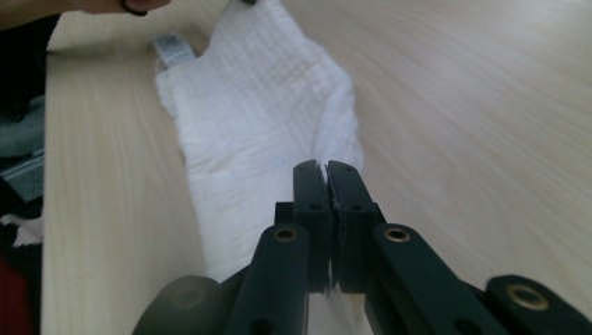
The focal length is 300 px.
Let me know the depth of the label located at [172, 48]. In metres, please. It's about 0.322 m away.
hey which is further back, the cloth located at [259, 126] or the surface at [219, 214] The cloth located at [259, 126] is farther.
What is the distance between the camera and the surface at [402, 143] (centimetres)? That's 21.7 cm.
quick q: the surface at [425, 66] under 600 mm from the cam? Yes
